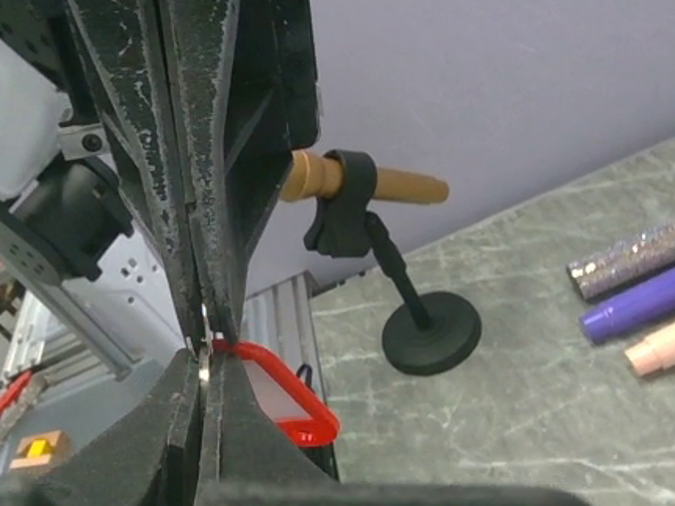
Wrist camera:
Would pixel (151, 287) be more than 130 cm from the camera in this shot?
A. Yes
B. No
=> B.
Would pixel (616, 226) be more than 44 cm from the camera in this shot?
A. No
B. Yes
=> B.
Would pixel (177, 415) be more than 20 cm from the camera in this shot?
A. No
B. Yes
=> A.
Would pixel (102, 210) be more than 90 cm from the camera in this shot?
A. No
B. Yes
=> A.
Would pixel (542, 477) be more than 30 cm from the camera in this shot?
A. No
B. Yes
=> B.
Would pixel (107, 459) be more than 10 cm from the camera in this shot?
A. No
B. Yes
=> A.
